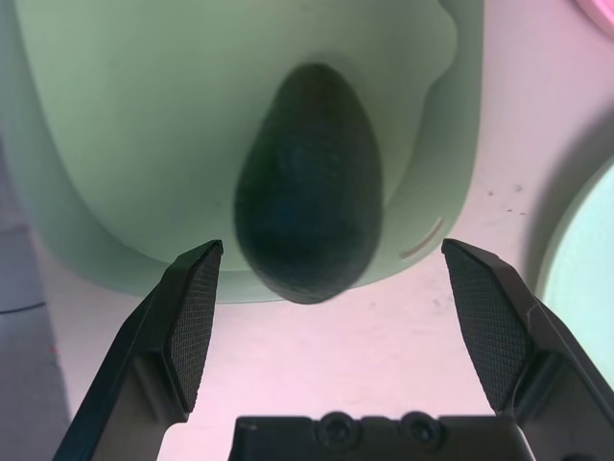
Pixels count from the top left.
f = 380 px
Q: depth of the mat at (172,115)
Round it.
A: It's 16 cm away.
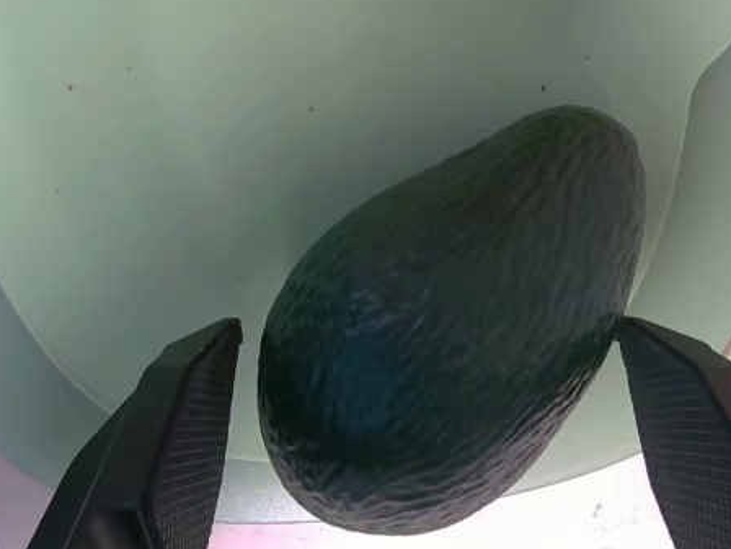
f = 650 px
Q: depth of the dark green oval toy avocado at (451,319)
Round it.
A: It's 10 cm away.
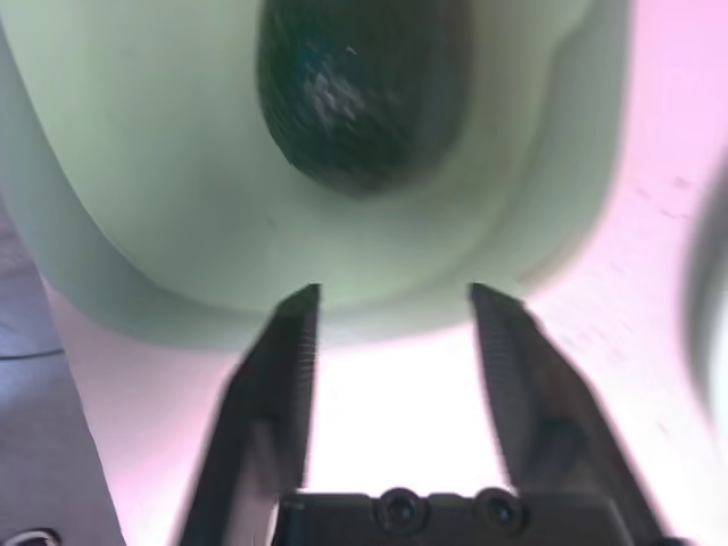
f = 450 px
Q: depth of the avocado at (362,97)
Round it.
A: It's 13 cm away.
